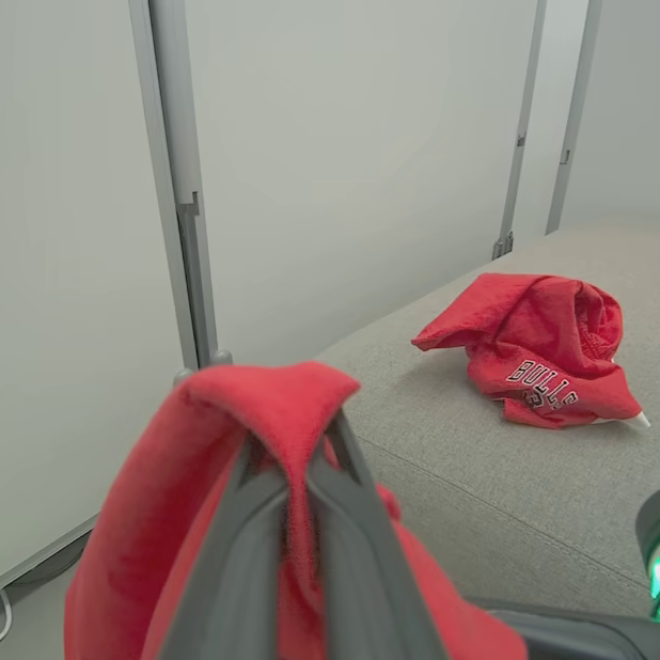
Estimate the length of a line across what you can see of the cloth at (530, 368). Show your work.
Real size: about 13.5 cm
Edges: (528, 423), (534, 276)
Apparent size = sqrt((534 - 528)^2 + (423 - 276)^2) = 147 px
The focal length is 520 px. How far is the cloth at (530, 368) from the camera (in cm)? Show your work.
Distance from the camera = focal length * real size / apparent size = 520 * 13.5 / 147 = 47.8 cm
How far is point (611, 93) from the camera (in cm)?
122.9
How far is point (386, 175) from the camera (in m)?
1.032
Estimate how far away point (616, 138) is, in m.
1.257
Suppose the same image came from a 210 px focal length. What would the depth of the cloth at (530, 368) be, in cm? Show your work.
Distance from the camera = focal length * real size / apparent size = 210 * 13.5 / 147 = 19.3 cm
